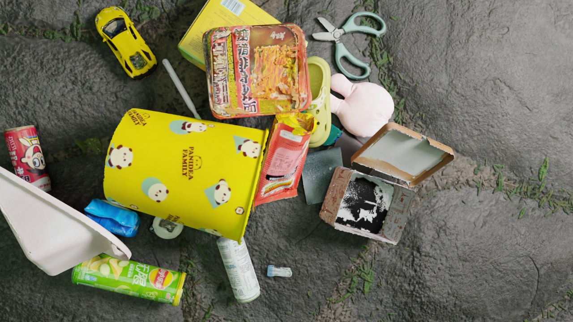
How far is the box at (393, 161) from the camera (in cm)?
87.0
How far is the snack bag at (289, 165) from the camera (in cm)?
83.0
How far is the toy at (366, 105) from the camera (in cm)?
89.6
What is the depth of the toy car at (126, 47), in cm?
81.5
